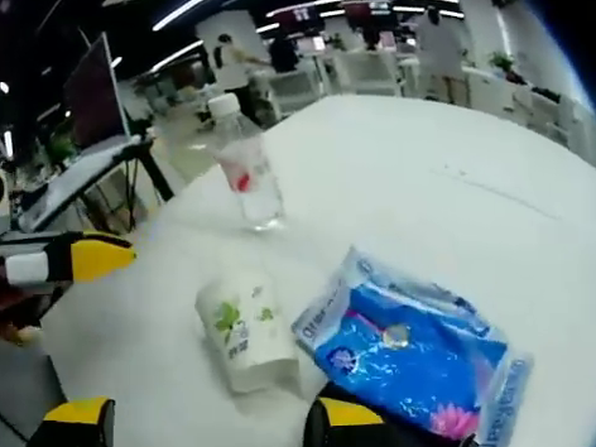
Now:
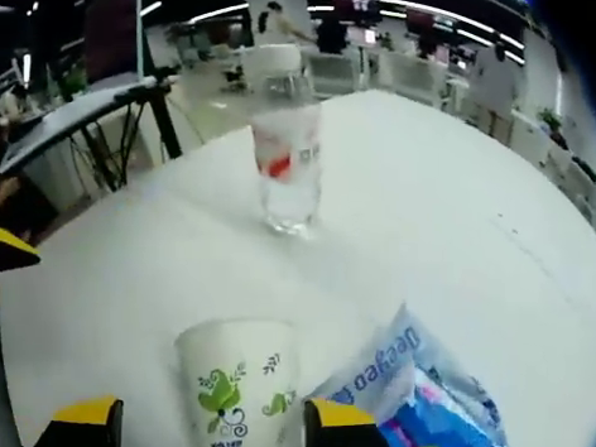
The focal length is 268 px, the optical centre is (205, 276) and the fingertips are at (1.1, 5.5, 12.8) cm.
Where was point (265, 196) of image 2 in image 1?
[242, 207]
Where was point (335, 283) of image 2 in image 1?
[305, 252]
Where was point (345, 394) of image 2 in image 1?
[321, 314]
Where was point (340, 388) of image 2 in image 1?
[318, 312]
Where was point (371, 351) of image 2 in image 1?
[334, 281]
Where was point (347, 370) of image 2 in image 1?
[321, 300]
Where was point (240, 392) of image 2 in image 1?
[239, 311]
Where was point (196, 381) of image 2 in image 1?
[212, 318]
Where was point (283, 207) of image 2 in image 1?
[255, 211]
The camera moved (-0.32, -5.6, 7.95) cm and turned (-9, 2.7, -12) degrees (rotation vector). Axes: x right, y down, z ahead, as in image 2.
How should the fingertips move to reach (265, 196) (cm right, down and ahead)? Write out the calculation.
Match in image 1: (242, 207)
Lens distortion: small
Corrected for the turn = (242, 207) rotated by (9, -2.7, 12) degrees = (250, 169)
Disparity in y = 169 − 196 = -27 px
Pixels from centre = 169 − 276 = -107 px
Depth = (focal length × move down − pixels from centre × move ahead) ÷ disparity = (268 × (-5.6) − (-107) × 7.95) ÷ (-27) = (-1500.8 − (-850.65)) ÷ (-27) = -650.15 ÷ (-27) = 24.1 cm
Right of the camera ≈ 5.6 cm
Down from the camera ≈ -7.5 cm
From the fingertips = (right, down, depth) − fingertips = (5.6, -7.5, 24.1) − (1.1, 5.5, 12.8) = (4.5, -13.0, 11.3) cm
Between the fingers? no
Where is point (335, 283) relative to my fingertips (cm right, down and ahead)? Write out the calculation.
Match in image 1: (305, 252)
Lens distortion: small
Corrected for the turn = (305, 252) rotated by (9, -2.7, 12) degrees = (300, 230)
Disparity in y = 230 − 283 = -53 px
Pixels from centre = 230 − 276 = -46 px
Depth = (focal length × move down − pixels from centre × move ahead) ÷ disparity = (268 × (-5.6) − (-46) × 7.95) ÷ (-53) = (-1500.8 − (-365.7)) ÷ (-53) = -1135.1 ÷ (-53) = 21.4 cm
Right of the camera ≈ 11.3 cm
Down from the camera ≈ 0.6 cm
From the fingertips = (right, down, depth) − fingertips = (11.3, 0.6, 21.4) − (1.1, 5.5, 12.8) = (10.2, -4.9, 8.6) cm
Between the fingers? no
